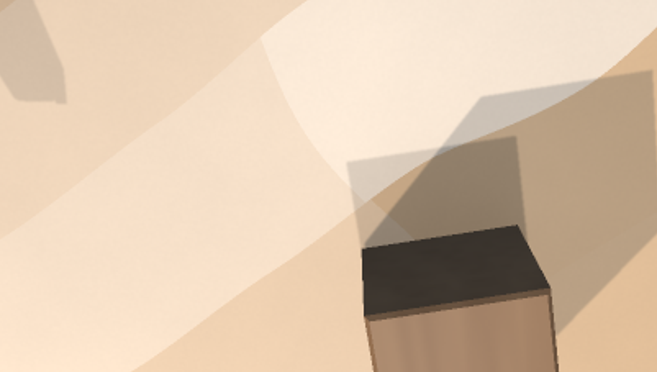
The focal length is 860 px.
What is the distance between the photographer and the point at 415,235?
0.167 meters

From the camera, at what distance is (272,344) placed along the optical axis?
0.576 ft

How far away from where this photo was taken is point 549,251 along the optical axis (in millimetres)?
168

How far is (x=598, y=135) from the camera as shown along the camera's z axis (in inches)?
6.32

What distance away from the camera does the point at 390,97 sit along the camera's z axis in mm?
159

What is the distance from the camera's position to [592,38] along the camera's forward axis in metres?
0.155

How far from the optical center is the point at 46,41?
15.8 cm

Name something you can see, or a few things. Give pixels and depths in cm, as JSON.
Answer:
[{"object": "block", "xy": [462, 349], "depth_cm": 14.1}]
